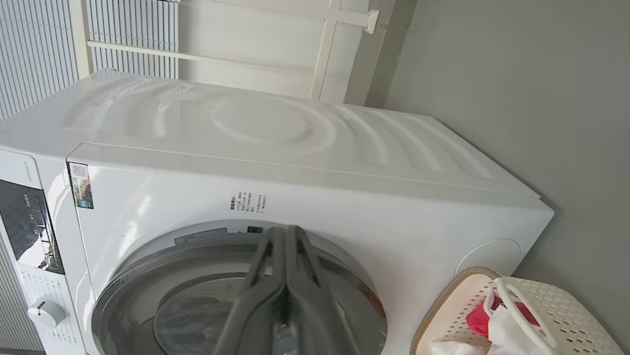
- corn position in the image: Not in the image
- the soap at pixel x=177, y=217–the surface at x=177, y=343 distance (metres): Not in view
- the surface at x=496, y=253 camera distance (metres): 0.51
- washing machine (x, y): x=316, y=143
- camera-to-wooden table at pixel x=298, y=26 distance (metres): Wooden table not found
